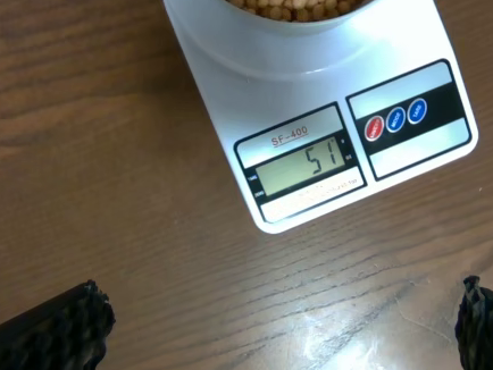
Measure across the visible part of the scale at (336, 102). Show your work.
Real span ~ 15.1 cm
Opposite edges: (206, 109), (438, 14)
Span in the image = sqrt((438 - 206)**2 + (109 - 14)**2) = 251 px
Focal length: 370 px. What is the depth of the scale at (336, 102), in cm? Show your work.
Depth = focal length * real span / span in the image = 370 * 15.1 / 251 = 22.3 cm
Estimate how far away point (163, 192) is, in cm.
23.8
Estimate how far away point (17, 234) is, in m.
0.23
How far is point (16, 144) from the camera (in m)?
0.23
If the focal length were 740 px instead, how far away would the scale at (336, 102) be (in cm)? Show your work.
Depth = focal length * real span / span in the image = 740 * 15.1 / 251 = 44.5 cm
